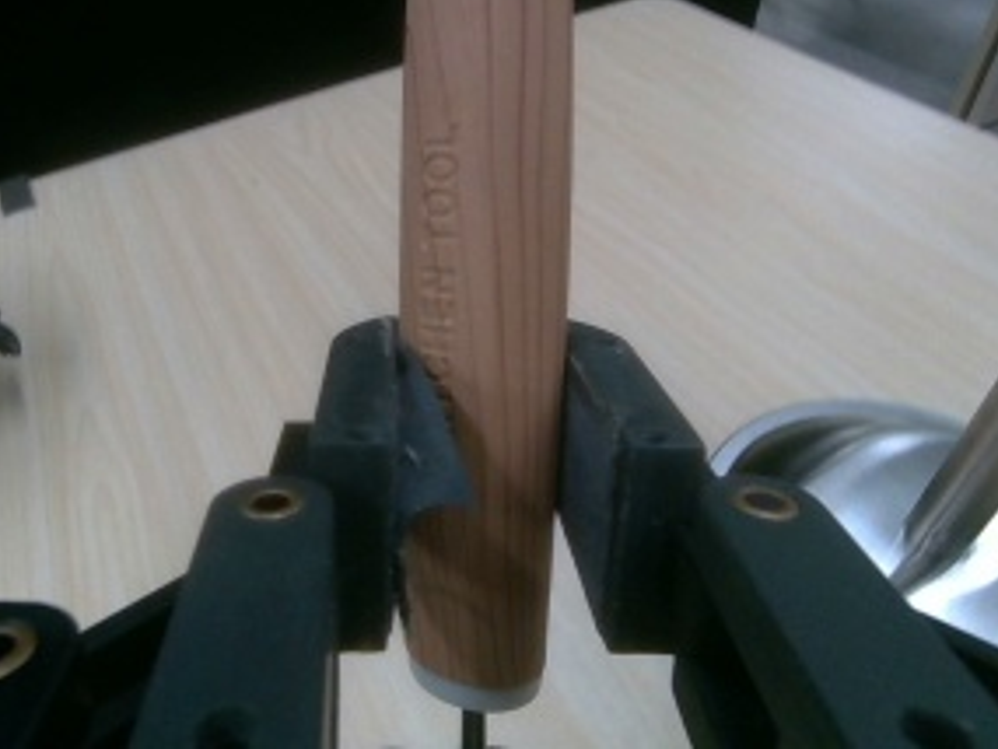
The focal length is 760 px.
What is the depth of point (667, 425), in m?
0.077
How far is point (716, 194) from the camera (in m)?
0.425
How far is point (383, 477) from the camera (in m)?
0.075
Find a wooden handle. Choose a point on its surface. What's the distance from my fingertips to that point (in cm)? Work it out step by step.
Where the fingertips would meet: at (461, 372), depth: about 11.2 cm
Wooden handle: at (484, 239), depth: about 8.7 cm
Forward = object depth - fingertip depth = 8.7 - 11.2 = -2.5 cm
Right of the fingertips: about 0.1 cm
Down from the fingertips: about -1.7 cm
Straight-line distance = sqrt(forward^2 + right^2 + down^2) = sqrt((-2.5)^2 + 0.1^2 + (-1.7)^2) = 3.0 cm
